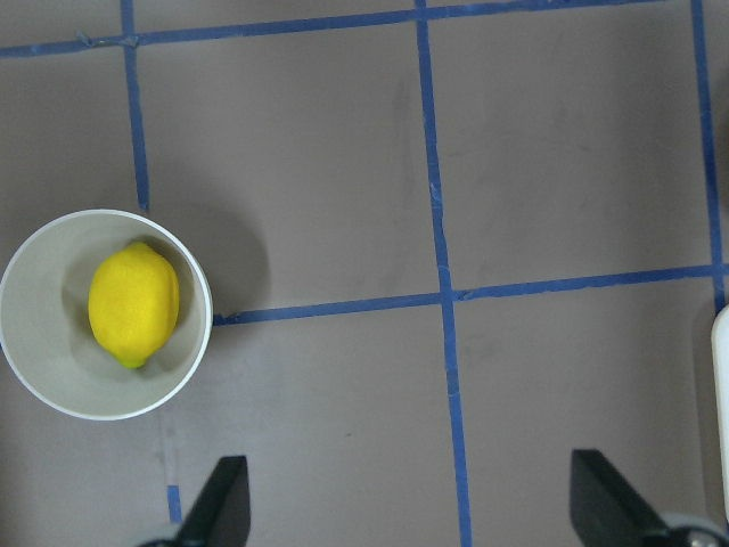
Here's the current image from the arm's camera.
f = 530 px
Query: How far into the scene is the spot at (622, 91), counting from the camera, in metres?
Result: 0.448 meters
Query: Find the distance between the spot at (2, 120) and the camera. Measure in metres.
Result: 0.434 meters
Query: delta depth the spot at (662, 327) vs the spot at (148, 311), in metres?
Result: 0.065 meters
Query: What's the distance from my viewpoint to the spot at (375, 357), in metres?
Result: 0.451 meters
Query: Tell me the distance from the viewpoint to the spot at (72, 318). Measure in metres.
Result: 0.434 meters
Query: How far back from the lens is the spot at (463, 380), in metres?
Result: 0.453 meters
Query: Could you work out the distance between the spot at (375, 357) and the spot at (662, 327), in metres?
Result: 0.249 meters
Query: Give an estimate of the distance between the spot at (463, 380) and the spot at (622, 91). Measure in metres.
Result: 0.280 meters
